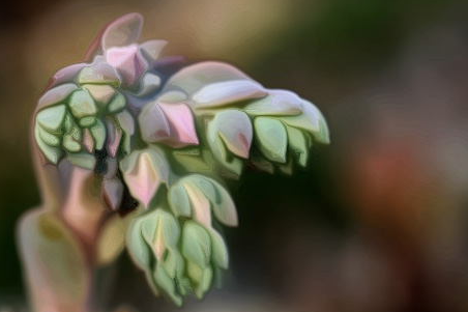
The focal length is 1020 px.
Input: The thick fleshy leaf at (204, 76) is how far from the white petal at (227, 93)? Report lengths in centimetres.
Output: 1.1 centimeters
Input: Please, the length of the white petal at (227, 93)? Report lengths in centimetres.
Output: 1.1 centimeters
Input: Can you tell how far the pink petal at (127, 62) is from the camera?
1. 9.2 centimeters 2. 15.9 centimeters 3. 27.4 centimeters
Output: 2
